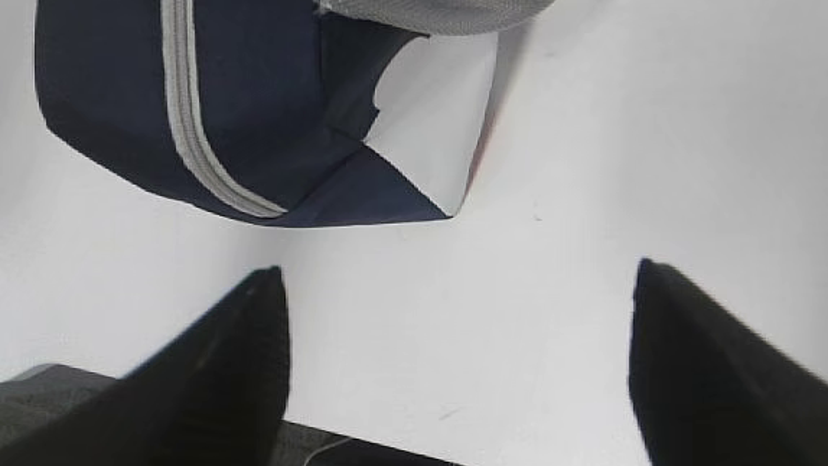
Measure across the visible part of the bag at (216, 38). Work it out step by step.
True size ≈ 20.4 cm
Opposite edges: (36, 38), (495, 38)
Size in the image = 495 − 36 = 459 px
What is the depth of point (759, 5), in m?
0.384
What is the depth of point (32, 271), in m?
0.523
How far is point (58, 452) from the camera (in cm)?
7.0
